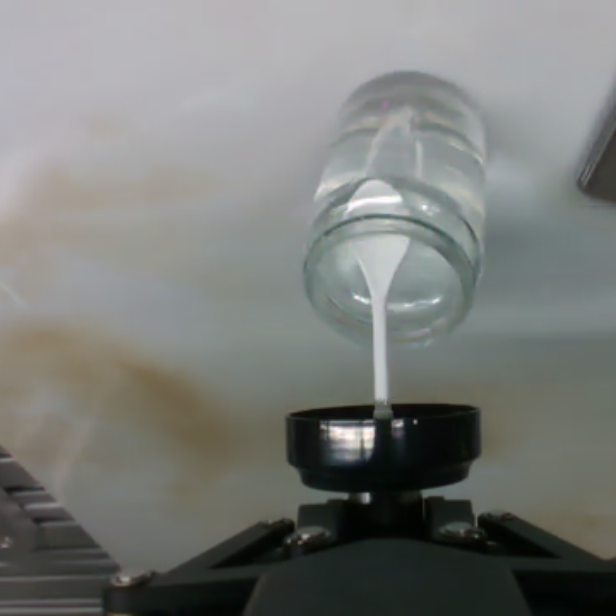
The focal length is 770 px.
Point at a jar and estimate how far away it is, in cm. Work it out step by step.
Pixel: (402, 177)
Opposite edges: (315, 195), (482, 221)
Size in the image = sqrt((482 - 315)^2 + (221 - 195)^2) = 169 px
Real size: about 6.1 cm
Distance from the camera = focal length * real size / size in the image = 770 * 6.1 / 169 = 27.8 cm
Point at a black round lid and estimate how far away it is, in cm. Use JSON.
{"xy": [356, 452], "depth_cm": 15.0}
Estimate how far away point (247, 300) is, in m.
0.415
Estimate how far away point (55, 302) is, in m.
0.431
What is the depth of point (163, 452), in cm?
51.7
